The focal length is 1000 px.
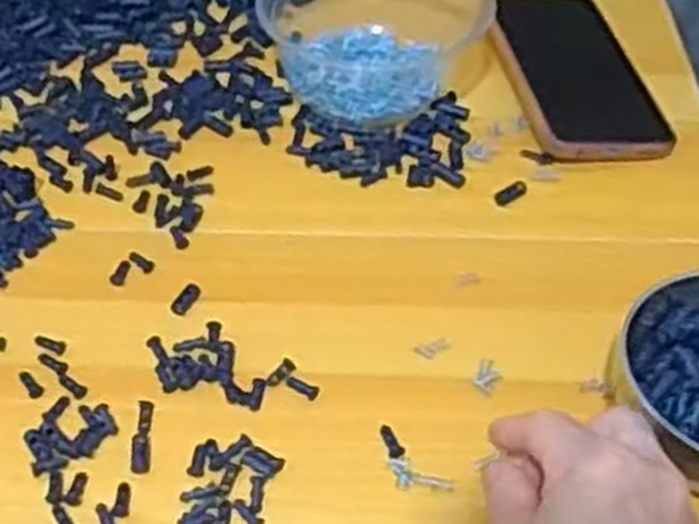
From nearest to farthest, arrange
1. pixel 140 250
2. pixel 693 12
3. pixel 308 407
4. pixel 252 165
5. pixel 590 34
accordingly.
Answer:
pixel 308 407
pixel 140 250
pixel 252 165
pixel 590 34
pixel 693 12

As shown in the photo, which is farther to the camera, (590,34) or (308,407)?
(590,34)

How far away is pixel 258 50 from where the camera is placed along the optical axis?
0.685m

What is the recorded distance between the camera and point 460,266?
55.5 centimetres

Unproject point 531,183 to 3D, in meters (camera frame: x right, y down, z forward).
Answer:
(0.098, -0.042, 0.608)

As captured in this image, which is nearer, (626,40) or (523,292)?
(523,292)

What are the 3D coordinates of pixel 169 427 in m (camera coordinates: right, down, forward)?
(-0.085, 0.078, 0.462)

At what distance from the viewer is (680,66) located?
0.689 m

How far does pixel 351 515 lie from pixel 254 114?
292 mm

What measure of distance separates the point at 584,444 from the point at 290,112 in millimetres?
325

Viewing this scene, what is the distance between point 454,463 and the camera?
459mm

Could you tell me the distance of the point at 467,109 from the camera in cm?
64.8

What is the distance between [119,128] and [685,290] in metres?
0.331

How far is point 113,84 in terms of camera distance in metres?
0.653

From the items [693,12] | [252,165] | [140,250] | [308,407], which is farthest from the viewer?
[693,12]

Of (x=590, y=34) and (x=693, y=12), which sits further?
(x=693, y=12)

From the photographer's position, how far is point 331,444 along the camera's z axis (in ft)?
1.516

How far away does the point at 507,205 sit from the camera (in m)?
0.595

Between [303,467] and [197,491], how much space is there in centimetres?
5.0

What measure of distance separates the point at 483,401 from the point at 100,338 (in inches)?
7.50

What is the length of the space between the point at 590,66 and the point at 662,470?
14.17 inches

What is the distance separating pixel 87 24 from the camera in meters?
0.689

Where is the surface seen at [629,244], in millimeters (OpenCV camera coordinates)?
(143, -7, 573)
